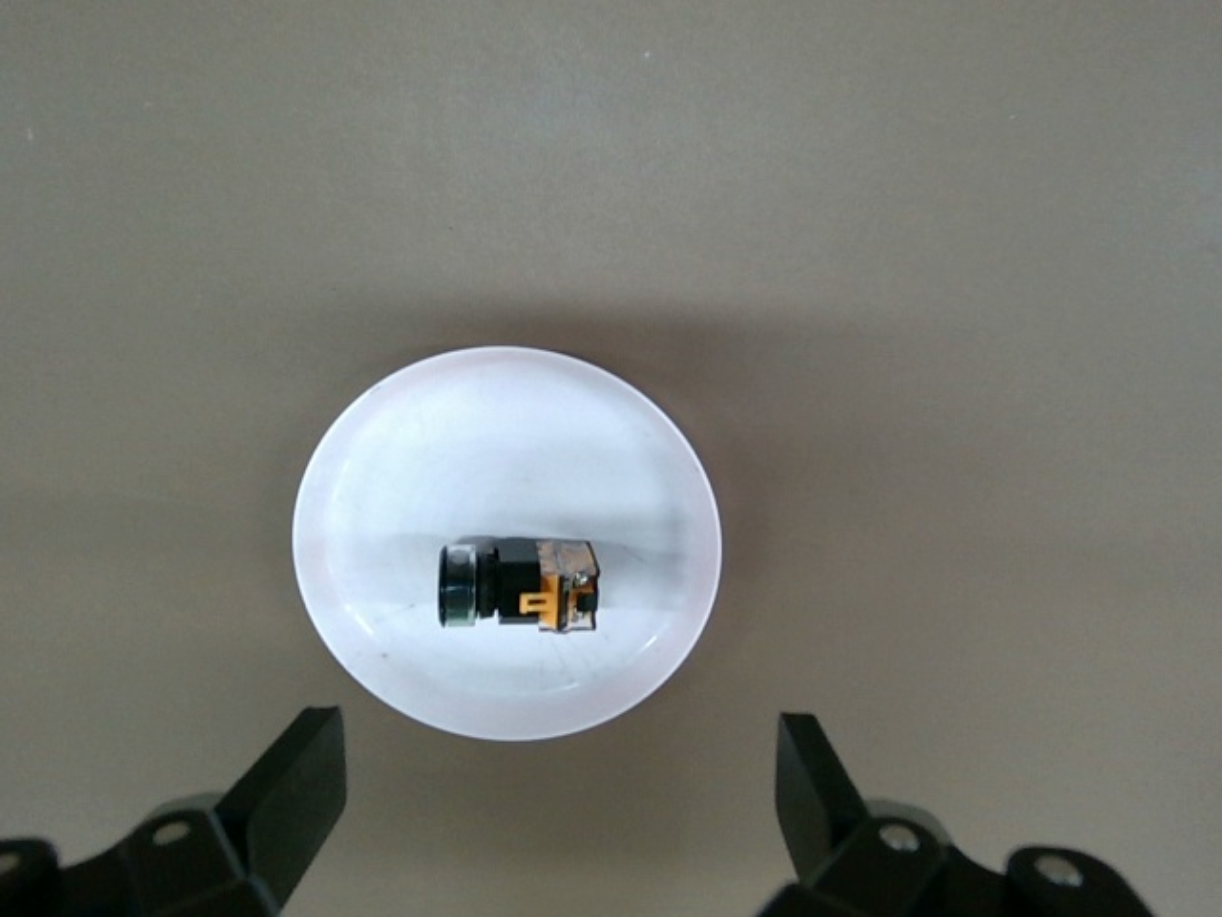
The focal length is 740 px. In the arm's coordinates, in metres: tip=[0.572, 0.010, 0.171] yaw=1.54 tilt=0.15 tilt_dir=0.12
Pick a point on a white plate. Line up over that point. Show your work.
White plate: pixel (485, 440)
Spot straight below the gripper: (578, 492)
Error right in the picture ≈ -0.040 m
Error up in the picture ≈ 0.025 m
Picture right, in the arm's axes = (cos(yaw), sin(yaw)) = (cos(1.54), sin(1.54)) = (0.031, 1.000)
Picture up, in the arm's axes = (-sin(yaw), cos(yaw)) = (-1.000, 0.031)
Move = error right × picture right + error up × picture up = -0.040 × (0.031, 1.000) + 0.025 × (-1.000, 0.031) = (-0.026, -0.039) m
New position = tip + move = (0.572, 0.010) + (-0.026, -0.039) = (0.546, -0.029) m
Length of the move = √((-0.026)² + (-0.039)²) = 0.047 m
Lined up already (within 0.02 m)? 0.047 ≥ 0.02, so no
